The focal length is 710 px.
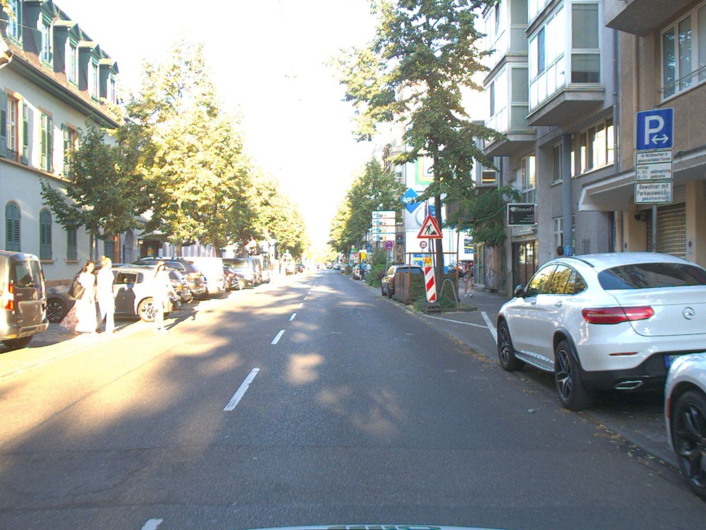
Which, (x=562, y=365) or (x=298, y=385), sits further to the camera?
(x=298, y=385)

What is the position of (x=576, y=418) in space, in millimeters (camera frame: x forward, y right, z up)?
(7393, 2307, -1508)

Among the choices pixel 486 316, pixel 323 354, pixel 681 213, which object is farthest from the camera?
pixel 486 316

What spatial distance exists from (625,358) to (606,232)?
51.4 ft

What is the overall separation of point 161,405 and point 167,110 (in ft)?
96.4

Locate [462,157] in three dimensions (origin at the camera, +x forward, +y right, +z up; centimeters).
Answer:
(2239, 345, 322)

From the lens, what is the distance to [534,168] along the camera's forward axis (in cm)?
2716

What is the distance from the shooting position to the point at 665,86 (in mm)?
16561

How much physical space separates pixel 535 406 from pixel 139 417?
428cm

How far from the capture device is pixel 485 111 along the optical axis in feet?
97.4

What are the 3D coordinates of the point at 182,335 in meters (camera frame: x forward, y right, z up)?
(16.18, -3.87, -1.51)

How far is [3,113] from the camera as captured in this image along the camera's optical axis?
86.3ft

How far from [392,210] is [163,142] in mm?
27653

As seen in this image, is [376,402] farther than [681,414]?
Yes

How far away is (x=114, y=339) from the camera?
15.8 meters

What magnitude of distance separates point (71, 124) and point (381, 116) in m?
16.5

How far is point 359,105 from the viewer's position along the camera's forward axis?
2369cm

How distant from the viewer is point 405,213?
69349mm

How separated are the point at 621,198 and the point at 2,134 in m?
21.6

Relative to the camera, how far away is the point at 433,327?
17.6 metres

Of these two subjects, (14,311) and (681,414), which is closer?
(681,414)

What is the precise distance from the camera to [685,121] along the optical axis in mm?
15333

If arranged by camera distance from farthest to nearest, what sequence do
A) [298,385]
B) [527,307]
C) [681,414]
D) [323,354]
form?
[323,354]
[527,307]
[298,385]
[681,414]
